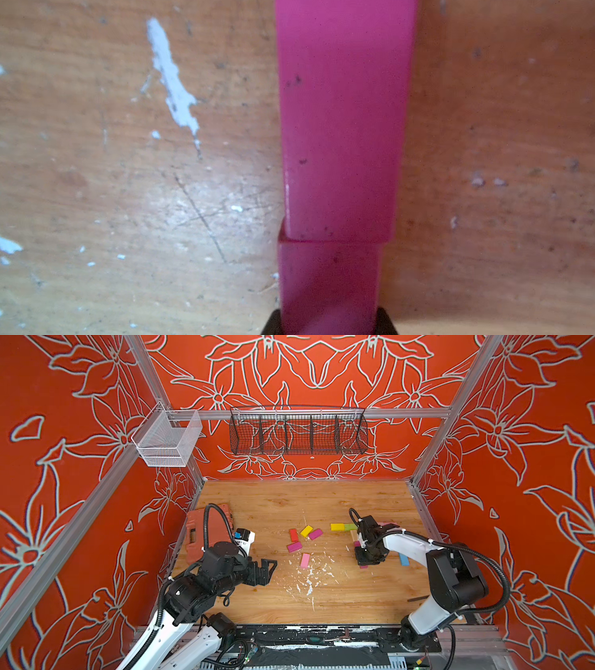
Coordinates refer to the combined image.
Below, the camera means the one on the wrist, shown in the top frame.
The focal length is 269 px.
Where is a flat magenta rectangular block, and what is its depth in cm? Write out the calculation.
Location: (327, 301)
Edge pixels: (280, 319), (374, 324)
Apparent span = √((374 − 280)² + (324 − 319)²) = 94 px
Physical span ≈ 2.8 cm
Depth = focal length × physical span ÷ apparent span = 269 × 2.8 ÷ 94 = 8.0 cm
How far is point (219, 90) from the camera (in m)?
0.074
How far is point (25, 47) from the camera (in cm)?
7.3
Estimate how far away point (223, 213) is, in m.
0.086
